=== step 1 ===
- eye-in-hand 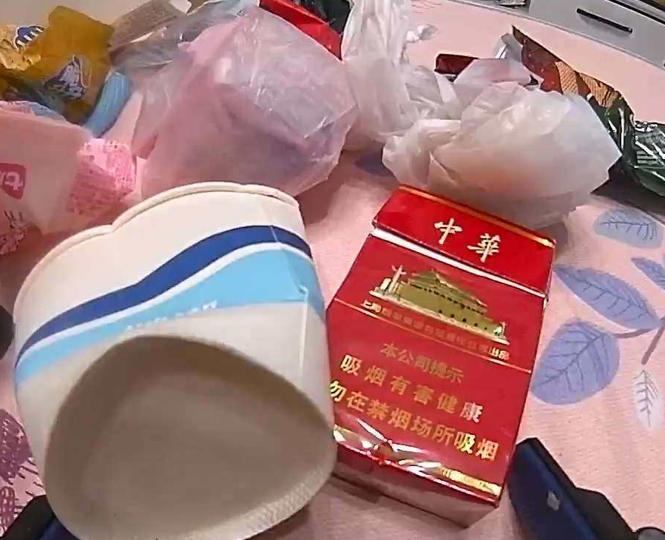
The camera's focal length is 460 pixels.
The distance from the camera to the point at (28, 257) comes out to 15.6 cm.
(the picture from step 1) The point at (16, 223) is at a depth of 12.8 cm.
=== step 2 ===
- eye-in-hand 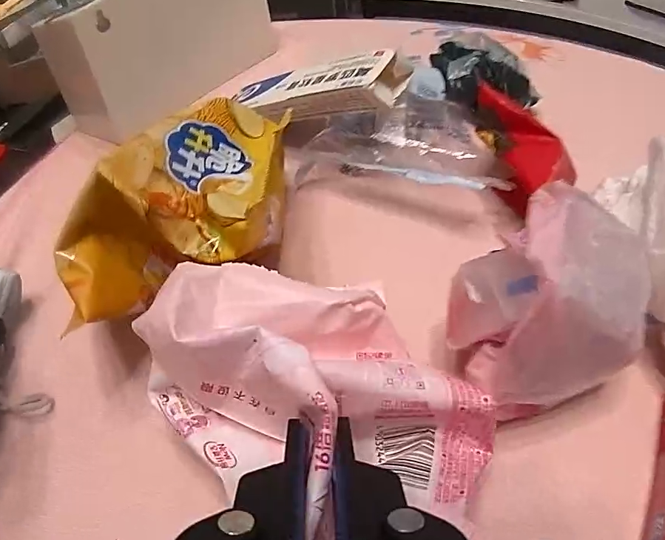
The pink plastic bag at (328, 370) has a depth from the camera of 11.4 cm.
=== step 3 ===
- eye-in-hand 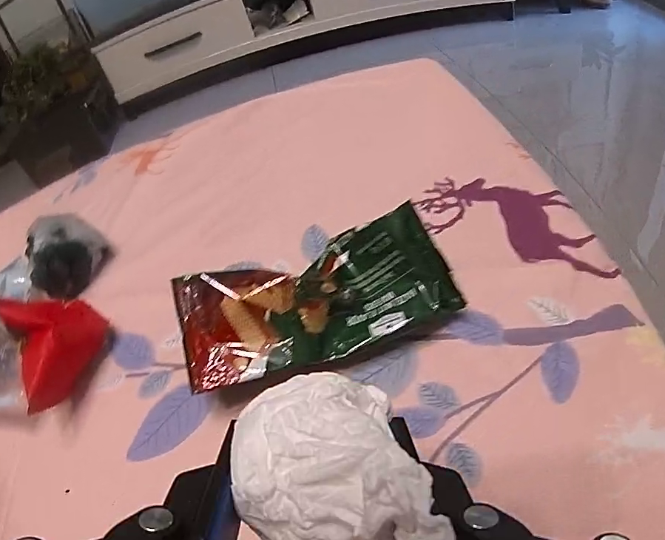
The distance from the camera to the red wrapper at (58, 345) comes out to 22.2 cm.
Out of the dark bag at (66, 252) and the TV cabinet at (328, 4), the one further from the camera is the TV cabinet.
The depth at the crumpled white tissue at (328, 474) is 8.4 cm.
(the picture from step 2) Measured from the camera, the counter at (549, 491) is 13.6 cm away.
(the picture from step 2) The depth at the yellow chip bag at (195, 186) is 18.5 cm.
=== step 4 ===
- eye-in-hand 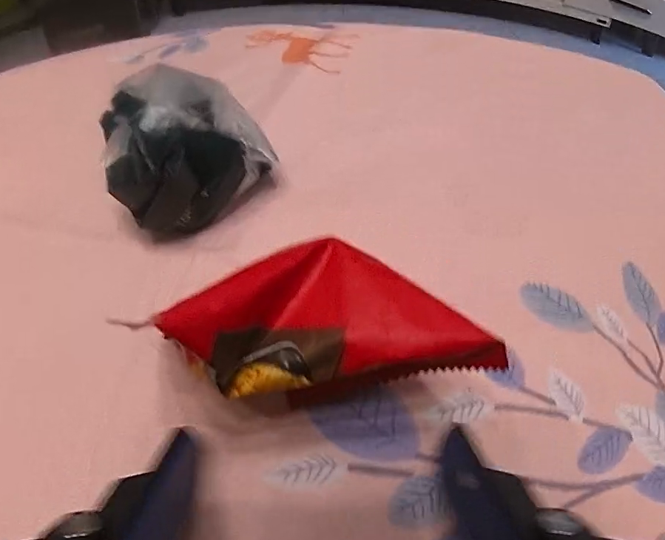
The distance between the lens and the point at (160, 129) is 14.2 cm.
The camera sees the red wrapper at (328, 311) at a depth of 10.1 cm.
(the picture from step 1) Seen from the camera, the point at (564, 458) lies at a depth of 11.0 cm.
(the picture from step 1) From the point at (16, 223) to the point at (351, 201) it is 12.6 cm.
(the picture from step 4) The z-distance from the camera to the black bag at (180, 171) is 14.9 cm.
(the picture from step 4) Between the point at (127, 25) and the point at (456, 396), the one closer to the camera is the point at (456, 396).
